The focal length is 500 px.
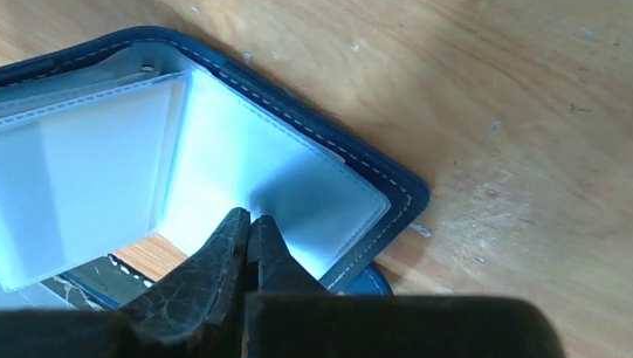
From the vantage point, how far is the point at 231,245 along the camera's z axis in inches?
4.49

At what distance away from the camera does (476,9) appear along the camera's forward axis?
0.086 m

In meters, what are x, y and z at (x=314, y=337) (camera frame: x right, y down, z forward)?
(0.000, 0.010, 0.033)

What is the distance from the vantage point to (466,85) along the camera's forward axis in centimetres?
9.7

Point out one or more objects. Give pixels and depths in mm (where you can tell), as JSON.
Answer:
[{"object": "holder", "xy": [391, 184], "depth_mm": 118}, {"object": "pale clear pockets", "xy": [61, 174]}]

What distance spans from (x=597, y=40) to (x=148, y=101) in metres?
0.095

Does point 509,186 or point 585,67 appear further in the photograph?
point 509,186

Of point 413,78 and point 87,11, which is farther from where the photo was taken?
point 87,11

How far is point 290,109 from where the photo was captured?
0.387 feet

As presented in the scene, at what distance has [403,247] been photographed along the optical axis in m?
0.138

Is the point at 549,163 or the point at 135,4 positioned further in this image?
the point at 135,4

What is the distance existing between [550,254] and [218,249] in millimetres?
73

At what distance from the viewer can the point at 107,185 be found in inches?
5.34

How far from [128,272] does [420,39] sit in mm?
223

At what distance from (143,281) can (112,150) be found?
15.4 centimetres

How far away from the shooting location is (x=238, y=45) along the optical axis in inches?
4.59

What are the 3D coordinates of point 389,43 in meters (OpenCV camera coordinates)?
(0.014, -0.026, 0.098)

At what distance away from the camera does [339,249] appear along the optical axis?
13.5 centimetres
